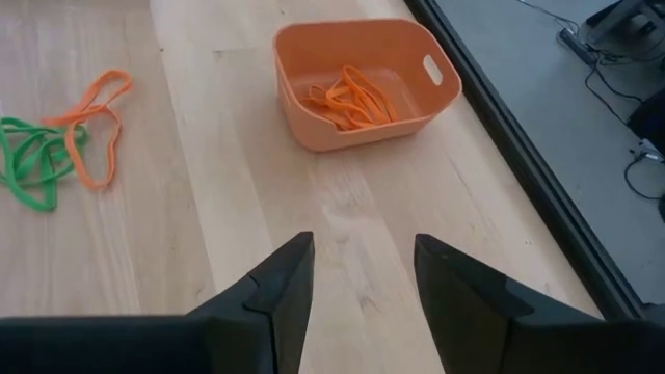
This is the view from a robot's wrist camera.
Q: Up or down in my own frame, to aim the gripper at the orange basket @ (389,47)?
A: up
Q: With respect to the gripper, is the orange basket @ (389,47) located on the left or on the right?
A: right
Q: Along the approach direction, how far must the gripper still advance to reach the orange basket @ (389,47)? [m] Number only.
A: 0.266
